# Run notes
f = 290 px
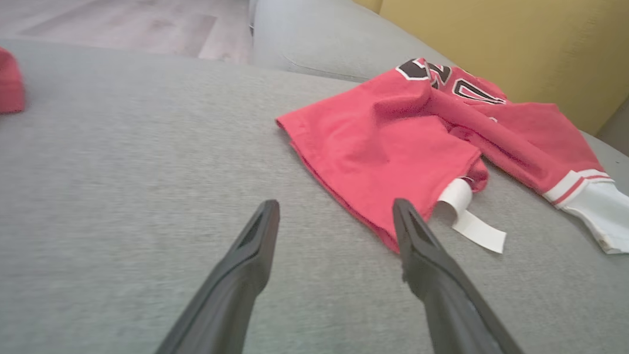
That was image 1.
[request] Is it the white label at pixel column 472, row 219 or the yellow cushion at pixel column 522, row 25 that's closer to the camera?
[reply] white label
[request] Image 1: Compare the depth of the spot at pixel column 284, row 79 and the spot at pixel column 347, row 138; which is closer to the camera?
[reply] spot at pixel column 347, row 138
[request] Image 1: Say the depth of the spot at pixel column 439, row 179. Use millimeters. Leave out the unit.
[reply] 199
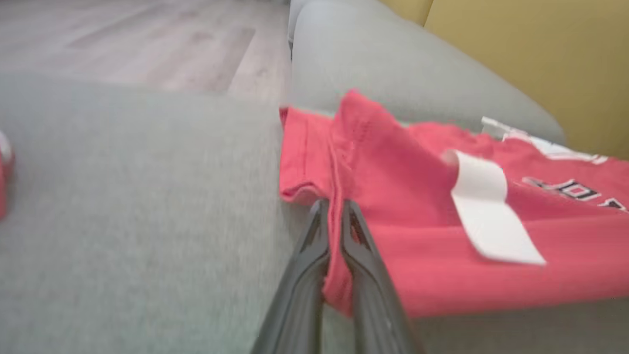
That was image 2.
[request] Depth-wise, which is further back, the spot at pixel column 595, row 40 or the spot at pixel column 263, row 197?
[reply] spot at pixel column 595, row 40
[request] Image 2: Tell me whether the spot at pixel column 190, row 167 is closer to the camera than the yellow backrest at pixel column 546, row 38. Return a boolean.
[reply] True
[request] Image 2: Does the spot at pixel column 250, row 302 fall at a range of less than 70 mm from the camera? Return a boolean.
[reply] False
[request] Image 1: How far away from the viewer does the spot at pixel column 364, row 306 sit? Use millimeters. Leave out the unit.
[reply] 139
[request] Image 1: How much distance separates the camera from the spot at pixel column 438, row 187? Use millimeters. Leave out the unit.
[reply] 194
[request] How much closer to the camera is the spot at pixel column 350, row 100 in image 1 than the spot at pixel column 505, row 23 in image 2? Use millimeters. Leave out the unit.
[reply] 596
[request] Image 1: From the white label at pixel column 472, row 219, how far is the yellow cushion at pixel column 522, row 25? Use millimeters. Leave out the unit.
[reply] 760
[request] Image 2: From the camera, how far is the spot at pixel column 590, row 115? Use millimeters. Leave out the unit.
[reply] 578
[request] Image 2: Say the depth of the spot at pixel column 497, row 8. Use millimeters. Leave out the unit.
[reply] 908
